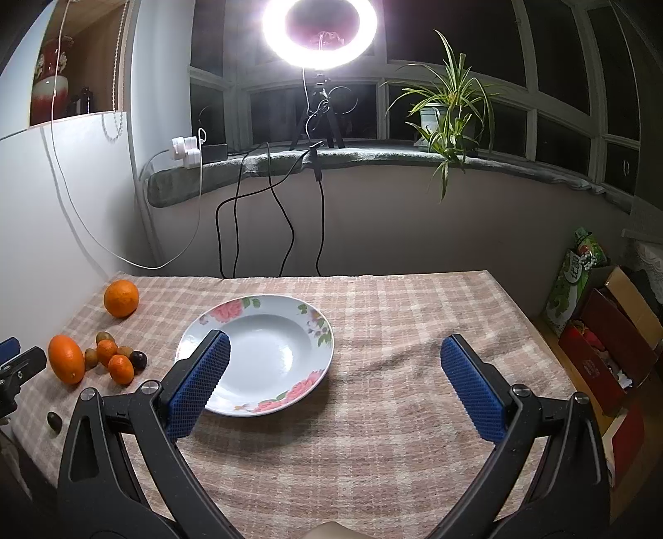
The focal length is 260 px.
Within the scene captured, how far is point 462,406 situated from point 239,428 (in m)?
0.21

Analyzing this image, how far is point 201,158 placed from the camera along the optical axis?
0.47 m

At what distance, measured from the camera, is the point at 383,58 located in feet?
2.98

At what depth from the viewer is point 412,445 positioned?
0.17m

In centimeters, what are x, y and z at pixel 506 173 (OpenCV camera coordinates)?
(37.8, -19.3, 44.2)

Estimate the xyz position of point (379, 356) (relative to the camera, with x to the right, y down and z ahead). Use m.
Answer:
(0.051, 0.106, 0.269)

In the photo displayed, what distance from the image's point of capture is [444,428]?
0.583 feet

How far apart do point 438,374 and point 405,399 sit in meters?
0.05

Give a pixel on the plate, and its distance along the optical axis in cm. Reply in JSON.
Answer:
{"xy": [255, 353], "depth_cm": 27.3}

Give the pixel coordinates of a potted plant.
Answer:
[448, 111]

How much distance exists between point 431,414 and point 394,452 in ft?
0.17

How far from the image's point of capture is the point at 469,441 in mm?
160

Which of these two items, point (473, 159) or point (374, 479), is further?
point (473, 159)

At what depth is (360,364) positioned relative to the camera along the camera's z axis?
0.26 metres

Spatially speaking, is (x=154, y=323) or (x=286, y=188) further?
(x=286, y=188)

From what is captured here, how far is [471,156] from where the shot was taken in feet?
1.48

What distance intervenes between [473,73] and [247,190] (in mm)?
1261

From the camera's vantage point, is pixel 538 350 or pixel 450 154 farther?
pixel 450 154

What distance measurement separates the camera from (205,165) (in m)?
0.48
